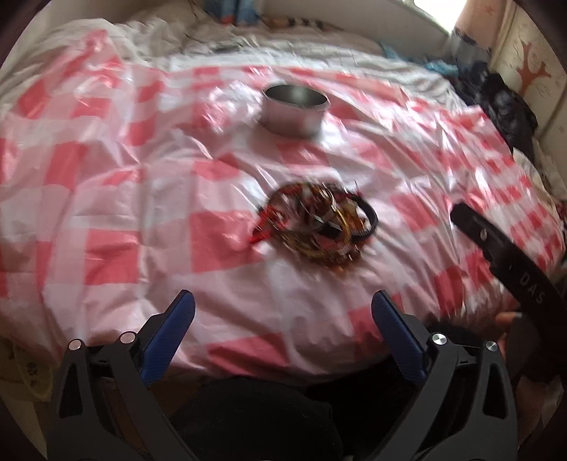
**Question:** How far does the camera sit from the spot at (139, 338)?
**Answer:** I'd estimate 6.3 cm.

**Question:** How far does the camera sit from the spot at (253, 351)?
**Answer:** I'd estimate 13.8 cm.

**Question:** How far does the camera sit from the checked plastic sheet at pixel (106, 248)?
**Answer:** I'd estimate 14.5 cm.

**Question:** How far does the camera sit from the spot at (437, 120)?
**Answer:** I'd estimate 45.7 cm.

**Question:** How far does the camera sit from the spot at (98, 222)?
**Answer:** I'd estimate 15.0 cm.

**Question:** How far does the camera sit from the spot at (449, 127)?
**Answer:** I'd estimate 44.7 cm.

